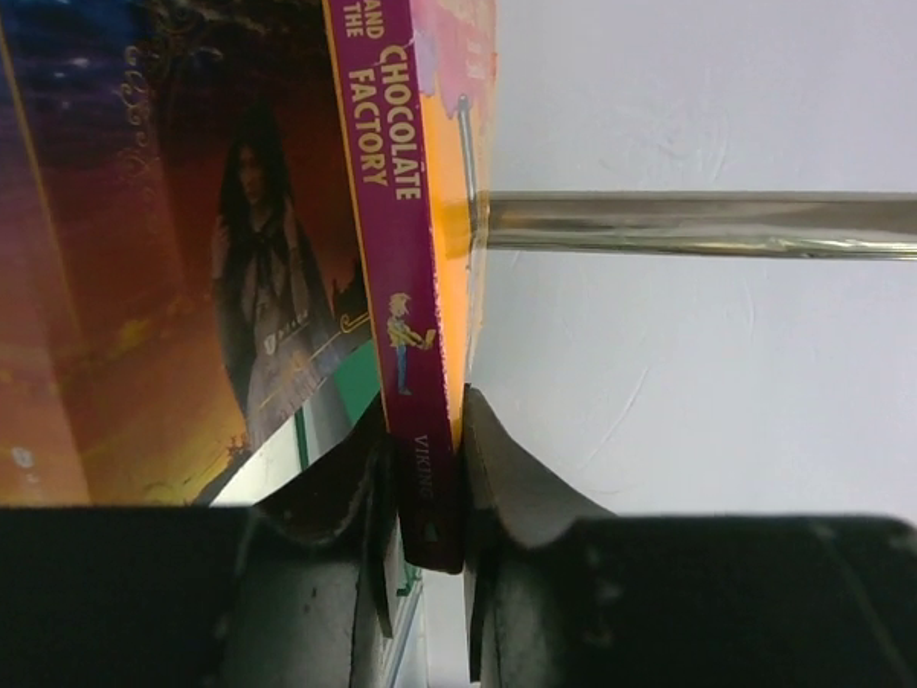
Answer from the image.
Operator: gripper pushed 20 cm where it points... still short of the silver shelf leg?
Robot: Nope
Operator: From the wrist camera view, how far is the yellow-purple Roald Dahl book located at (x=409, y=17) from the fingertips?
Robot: Roughly 9.2 cm
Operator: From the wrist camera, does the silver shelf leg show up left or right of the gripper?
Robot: Right
